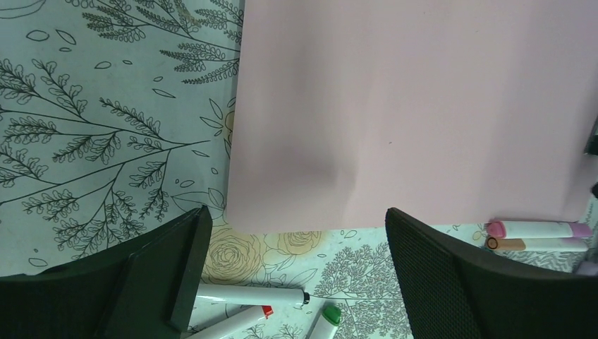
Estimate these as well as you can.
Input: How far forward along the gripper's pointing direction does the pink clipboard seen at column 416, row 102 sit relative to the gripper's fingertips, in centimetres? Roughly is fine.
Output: 6 cm.
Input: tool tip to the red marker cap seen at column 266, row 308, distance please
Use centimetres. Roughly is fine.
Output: 7 cm.
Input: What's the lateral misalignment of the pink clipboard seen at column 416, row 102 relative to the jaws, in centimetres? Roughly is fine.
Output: Right 7 cm.
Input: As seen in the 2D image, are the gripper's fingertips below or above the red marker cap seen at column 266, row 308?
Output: Above.
